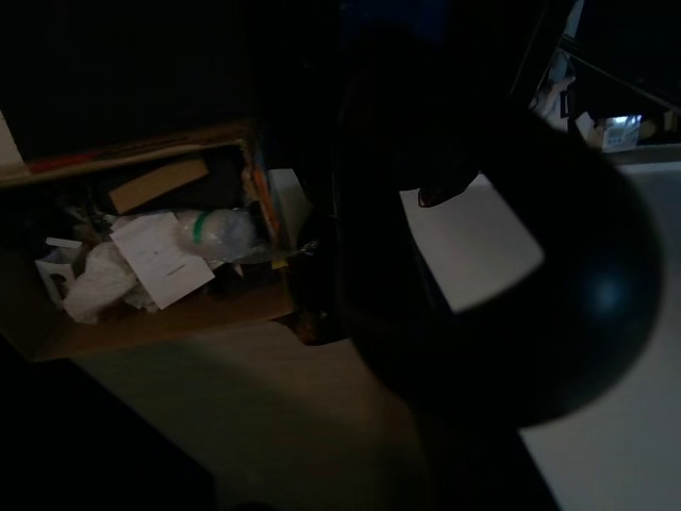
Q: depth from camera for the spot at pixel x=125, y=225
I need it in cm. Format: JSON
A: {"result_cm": 55.9}
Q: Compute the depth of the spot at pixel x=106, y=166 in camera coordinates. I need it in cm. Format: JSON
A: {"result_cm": 51.2}
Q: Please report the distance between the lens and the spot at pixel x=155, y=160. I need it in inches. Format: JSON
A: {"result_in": 21.1}
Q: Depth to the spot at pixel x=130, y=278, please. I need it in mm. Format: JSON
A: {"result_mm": 616}
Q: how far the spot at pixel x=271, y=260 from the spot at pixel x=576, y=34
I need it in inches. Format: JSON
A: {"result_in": 23.8}
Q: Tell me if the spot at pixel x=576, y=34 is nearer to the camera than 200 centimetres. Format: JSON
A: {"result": true}
